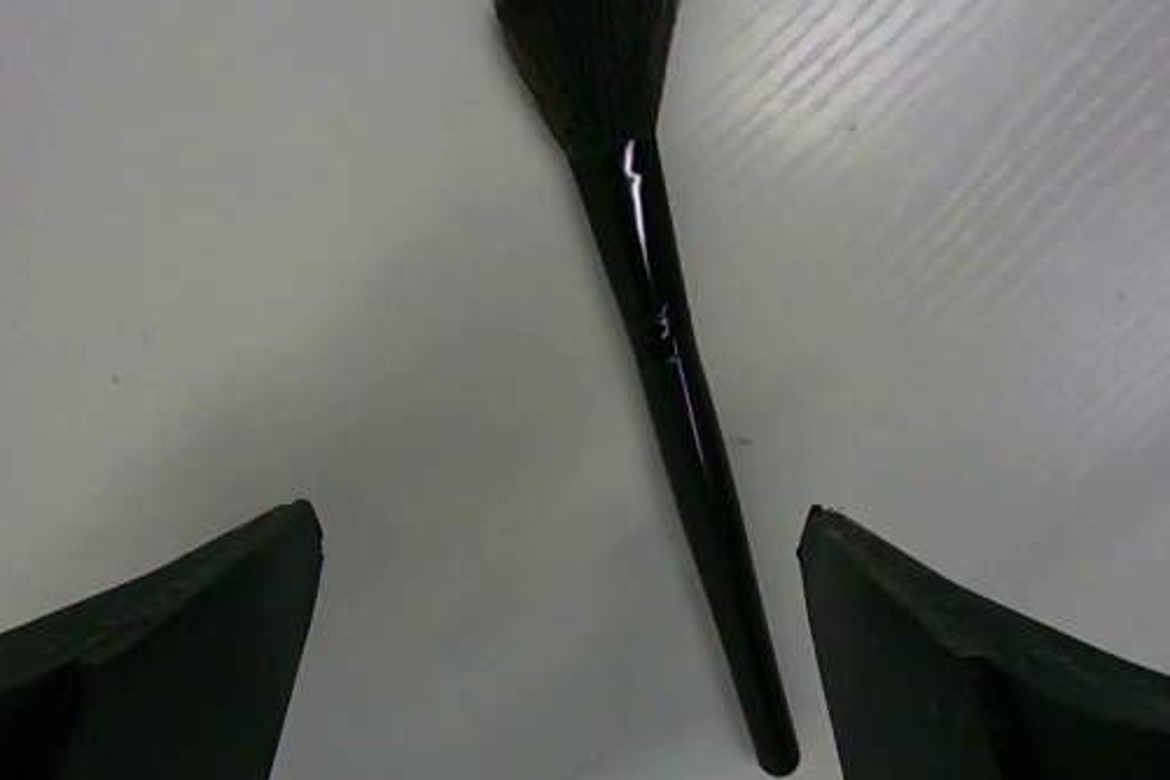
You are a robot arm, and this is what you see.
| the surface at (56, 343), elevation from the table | 0 millimeters. |
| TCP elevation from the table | 64 millimeters. |
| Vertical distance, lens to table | 204 millimeters. |
